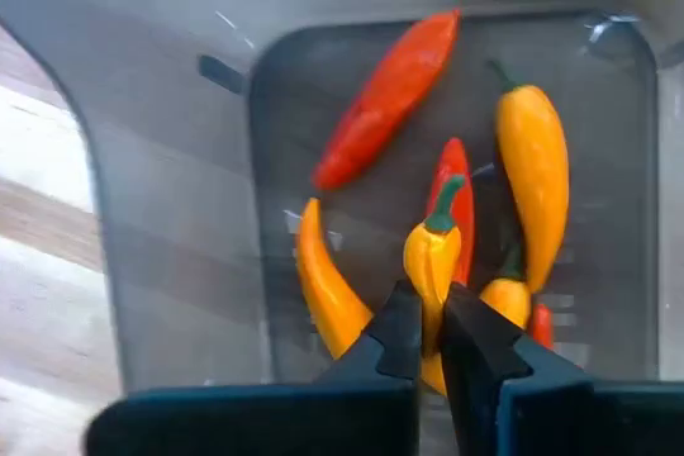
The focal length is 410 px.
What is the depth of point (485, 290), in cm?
11.9
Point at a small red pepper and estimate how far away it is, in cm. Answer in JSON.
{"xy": [541, 317], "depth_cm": 12.1}
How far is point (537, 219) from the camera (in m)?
0.11
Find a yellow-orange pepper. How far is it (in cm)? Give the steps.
Location: (527, 124)
Endpoints: (520, 86), (554, 256)
Span in pixels = √((554 − 520)² + (256 − 86)²) = 173 px
Real span ≈ 4.8 cm
Distance = focal length × real span ÷ span in pixels = 410 × 4.8 ÷ 173 = 11.4 cm
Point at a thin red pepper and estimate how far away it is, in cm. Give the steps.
Location: (412, 63)
Endpoints: (367, 82), (407, 113)
Span in pixels = √((407 − 367)² + (113 − 82)²) = 51 px
Real span ≈ 1.4 cm
Distance = focal length × real span ÷ span in pixels = 410 × 1.4 ÷ 51 = 11.3 cm
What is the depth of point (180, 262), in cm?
12.6
